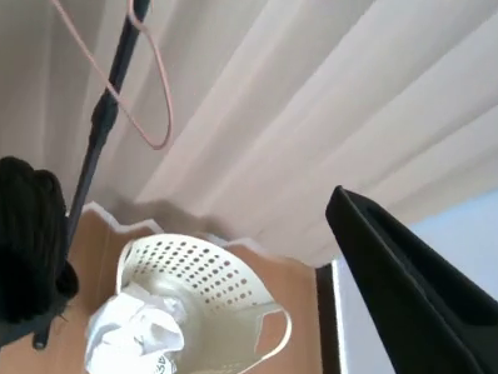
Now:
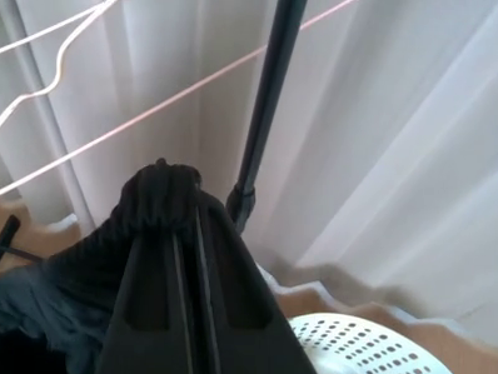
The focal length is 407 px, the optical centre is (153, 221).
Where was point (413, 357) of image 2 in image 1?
[227, 263]
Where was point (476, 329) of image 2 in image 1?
[265, 243]
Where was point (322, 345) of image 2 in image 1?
[158, 268]
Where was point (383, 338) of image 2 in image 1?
[206, 252]
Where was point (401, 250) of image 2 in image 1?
[216, 179]
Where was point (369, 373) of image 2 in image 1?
[195, 286]
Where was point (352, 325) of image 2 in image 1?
[183, 244]
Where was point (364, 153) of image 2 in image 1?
[192, 91]
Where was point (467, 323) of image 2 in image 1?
[259, 239]
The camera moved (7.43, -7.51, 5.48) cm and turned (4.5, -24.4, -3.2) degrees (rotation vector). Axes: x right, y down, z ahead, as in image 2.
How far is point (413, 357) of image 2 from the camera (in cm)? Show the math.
Match in image 1: (227, 263)
Lens distortion: small
Corrected for the turn = (227, 263) rotated by (-4.5, 24.4, 3.2) degrees = (433, 318)
Disparity in y = 318 − 357 = -39 px
Pixels from centre = 318 − 221 = 97 px
Depth = (focal length × move down − pixels from centre × move ahead) ÷ disparity = (407 × (-7.51) − 97 × 5.48) ÷ (-39) = (-3056.57 − 531.56) ÷ (-39) = -3588.13 ÷ (-39) = 92.0 cm
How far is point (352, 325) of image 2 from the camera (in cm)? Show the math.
Match in image 1: (183, 244)
Lens distortion: small
Corrected for the turn = (183, 244) rotated by (-4.5, 24.4, 3.2) degrees = (374, 289)
Disparity in y = 289 − 325 = -36 px
Pixels from centre = 289 − 221 = 68 px
Depth = (focal length × move down − pixels from centre × move ahead) ÷ disparity = (407 × (-7.51) − 68 × 5.48) ÷ (-36) = (-3056.57 − 372.64) ÷ (-36) = -3429.21 ÷ (-36) = 95.3 cm
